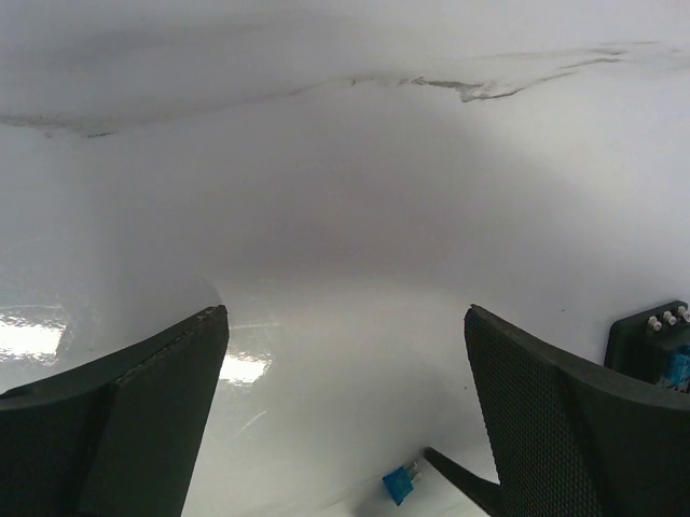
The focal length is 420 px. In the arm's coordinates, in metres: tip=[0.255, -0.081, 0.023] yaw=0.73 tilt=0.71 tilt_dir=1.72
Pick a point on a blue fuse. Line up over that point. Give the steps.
Blue fuse: pixel (401, 479)
Going straight down, the gripper lands at: (310, 293)
Error right in the picture ≈ 0.045 m
Error up in the picture ≈ -0.109 m
Picture right, in the arm's axes = (cos(yaw), sin(yaw)) = (cos(0.73), sin(0.73)) = (0.745, 0.667)
Picture up, in the arm's axes = (-sin(yaw), cos(yaw)) = (-0.667, 0.745)
Move = error right × picture right + error up × picture up = 0.045 × (0.745, 0.667) + (-0.109) × (-0.667, 0.745) = (0.106, -0.051) m
New position = tip + move = (0.255, -0.081) + (0.106, -0.051) = (0.361, -0.132) m
Length of the move = √(0.106² + (-0.051)²) = 0.118 m
Lined up before the move (within 0.02 m)? 0.118 ≥ 0.02, so no
